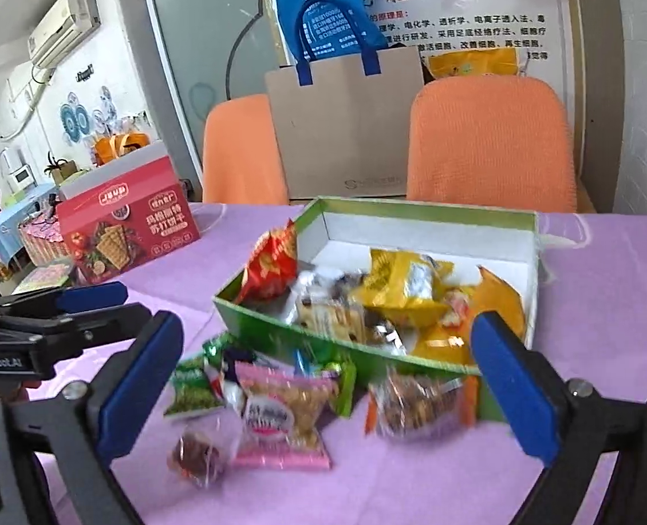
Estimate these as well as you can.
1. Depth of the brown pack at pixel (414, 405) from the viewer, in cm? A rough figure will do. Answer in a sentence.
The brown pack at pixel (414, 405) is at a depth of 21 cm.
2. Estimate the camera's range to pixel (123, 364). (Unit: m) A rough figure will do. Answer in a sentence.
Pixel (123, 364) appears at a camera distance of 0.08 m.
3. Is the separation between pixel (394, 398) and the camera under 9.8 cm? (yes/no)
no
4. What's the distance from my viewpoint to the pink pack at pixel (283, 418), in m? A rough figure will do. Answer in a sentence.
The estimated depth of the pink pack at pixel (283, 418) from the camera is 0.25 m.
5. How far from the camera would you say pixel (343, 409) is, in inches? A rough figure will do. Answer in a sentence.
Relative to the camera, pixel (343, 409) sits at a depth of 11 in.
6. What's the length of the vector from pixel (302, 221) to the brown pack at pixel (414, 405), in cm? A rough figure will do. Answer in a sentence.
Measured in 3D, the distance from pixel (302, 221) to the brown pack at pixel (414, 405) is 28 cm.
